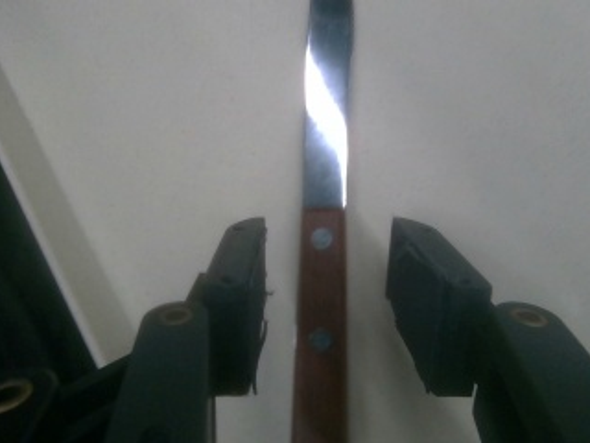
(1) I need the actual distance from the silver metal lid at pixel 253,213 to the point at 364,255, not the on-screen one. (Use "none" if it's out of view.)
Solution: none
(2) distance from camera to the brown knife handle at pixel 319,312? (Use "none" if it's out of view.)
Solution: Roughly 124 mm
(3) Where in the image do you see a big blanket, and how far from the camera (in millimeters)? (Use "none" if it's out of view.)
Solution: none
